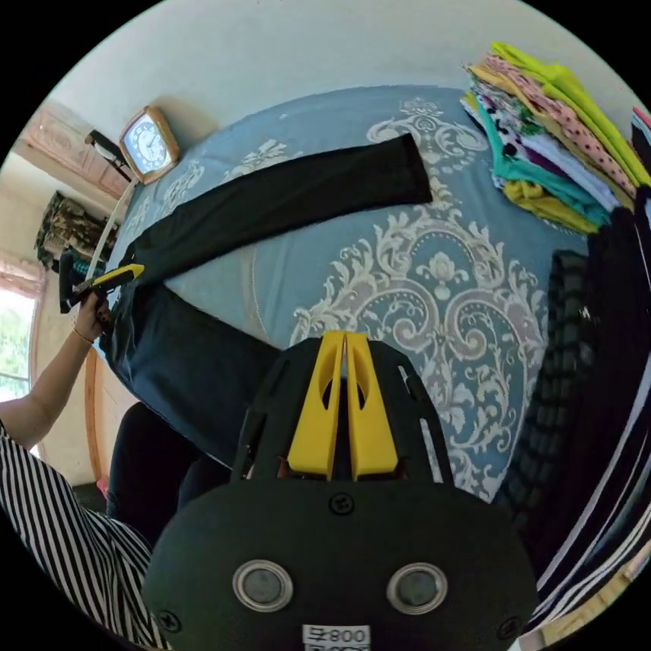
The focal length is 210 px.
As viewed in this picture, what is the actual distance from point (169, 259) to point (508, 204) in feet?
2.179

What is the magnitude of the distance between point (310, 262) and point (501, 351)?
26.8 cm

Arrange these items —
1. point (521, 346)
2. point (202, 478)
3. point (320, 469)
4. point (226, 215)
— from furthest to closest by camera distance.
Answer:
point (226, 215)
point (202, 478)
point (521, 346)
point (320, 469)

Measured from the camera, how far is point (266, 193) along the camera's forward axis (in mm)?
364

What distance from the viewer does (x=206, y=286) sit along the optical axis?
0.363 meters

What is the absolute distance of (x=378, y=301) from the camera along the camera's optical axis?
0.818ft

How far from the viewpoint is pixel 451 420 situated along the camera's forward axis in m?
0.191

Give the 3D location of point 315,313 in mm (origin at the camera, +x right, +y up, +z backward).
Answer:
(-13, 16, -275)

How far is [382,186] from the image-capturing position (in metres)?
0.283

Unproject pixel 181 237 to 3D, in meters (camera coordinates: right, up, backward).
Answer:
(-0.344, 0.213, -0.425)

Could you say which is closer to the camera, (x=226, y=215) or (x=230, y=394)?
(x=230, y=394)

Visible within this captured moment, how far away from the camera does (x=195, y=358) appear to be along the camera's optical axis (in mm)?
323

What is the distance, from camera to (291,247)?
1.028 feet

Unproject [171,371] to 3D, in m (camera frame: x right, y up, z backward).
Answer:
(-0.290, -0.080, -0.339)

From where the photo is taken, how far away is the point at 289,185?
0.348 meters

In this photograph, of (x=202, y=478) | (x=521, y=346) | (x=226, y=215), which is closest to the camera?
(x=521, y=346)

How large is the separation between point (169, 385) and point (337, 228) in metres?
0.400

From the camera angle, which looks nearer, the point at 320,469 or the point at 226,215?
the point at 320,469

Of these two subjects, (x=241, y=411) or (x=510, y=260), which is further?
(x=241, y=411)

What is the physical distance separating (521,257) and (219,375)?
454 millimetres

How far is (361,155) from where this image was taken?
0.312 meters

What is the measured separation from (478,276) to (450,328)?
7.6 centimetres

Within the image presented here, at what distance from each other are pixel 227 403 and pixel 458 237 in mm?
390
